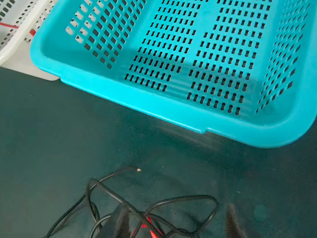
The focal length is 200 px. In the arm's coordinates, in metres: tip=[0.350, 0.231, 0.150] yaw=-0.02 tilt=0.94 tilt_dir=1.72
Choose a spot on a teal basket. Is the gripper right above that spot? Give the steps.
Teal basket: pixel (189, 118)
Where the gripper would land: (202, 208)
Error right in the image ~ 0.005 m, ignoring height (the point only appears left of the landing spot because of the viewpoint)
Error up in the image ~ 0.055 m
Image right, in the arm's axes = (cos(yaw), sin(yaw)) = (cos(-0.02), sin(-0.02)) = (1.000, -0.020)
Image up, in the arm's axes = (-sin(yaw), cos(yaw)) = (0.020, 1.000)
Move = error right * image right + error up * image up = 0.005 * (1.000, -0.020) + 0.055 * (0.020, 1.000) = (0.006, 0.055) m
Goal = tip + move = (0.350, 0.231) + (0.006, 0.055) = (0.356, 0.286) m
Distance to move = sqrt(0.006**2 + 0.055**2) = 0.055 m
Lined up (within 0.02 m)? 0.055 >= 0.02, so no
